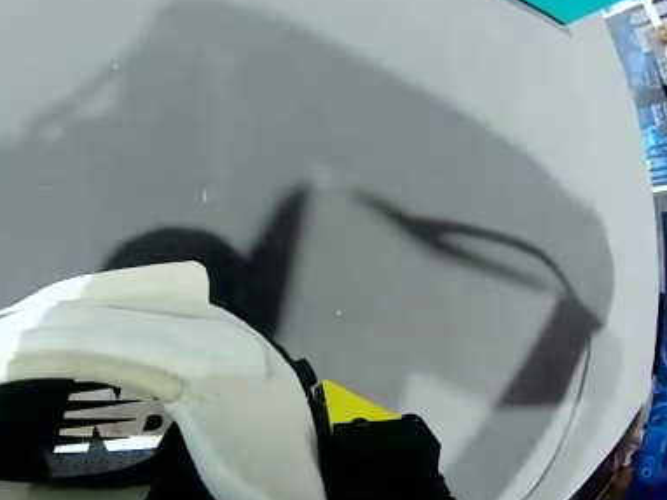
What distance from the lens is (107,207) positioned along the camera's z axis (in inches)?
5.63

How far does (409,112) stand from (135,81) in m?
0.158

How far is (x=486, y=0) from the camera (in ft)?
0.880

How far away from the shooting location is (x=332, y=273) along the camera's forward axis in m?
0.190

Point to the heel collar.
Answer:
(238, 443)

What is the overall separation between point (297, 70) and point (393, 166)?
77mm

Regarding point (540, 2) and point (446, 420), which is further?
point (540, 2)

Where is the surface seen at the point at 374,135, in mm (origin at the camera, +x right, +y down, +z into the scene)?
(24, -65, 204)

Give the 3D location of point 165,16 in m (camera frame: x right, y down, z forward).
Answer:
(-0.086, -0.124, 0.153)

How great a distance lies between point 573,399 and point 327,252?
12.83 inches

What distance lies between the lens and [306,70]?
18.7cm

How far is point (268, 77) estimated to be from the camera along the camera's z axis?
17.7cm

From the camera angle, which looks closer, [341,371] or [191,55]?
[191,55]

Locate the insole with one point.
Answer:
[81,434]

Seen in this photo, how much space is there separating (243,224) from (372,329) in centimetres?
9.0

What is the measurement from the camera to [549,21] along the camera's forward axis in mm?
324

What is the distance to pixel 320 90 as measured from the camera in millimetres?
190

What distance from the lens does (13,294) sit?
0.396 ft
